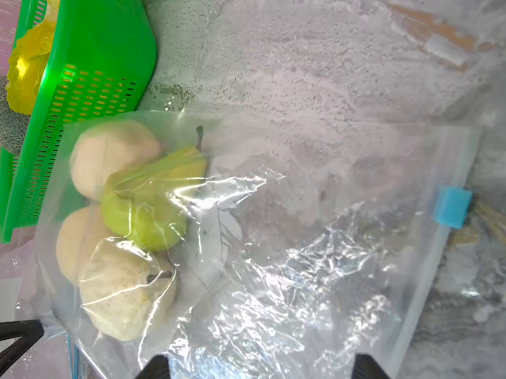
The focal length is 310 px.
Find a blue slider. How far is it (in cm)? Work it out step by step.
Pixel: (453, 207)
Opposite edges: (446, 226), (457, 187)
Apparent size = sqrt((457 - 446)**2 + (226 - 187)**2) = 41 px
Actual size ~ 1.6 cm
Distance from the camera = focal length * actual size / apparent size = 310 * 1.6 / 41 = 12.1 cm
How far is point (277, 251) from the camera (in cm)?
19.1
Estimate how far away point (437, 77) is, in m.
0.134
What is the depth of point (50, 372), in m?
0.477
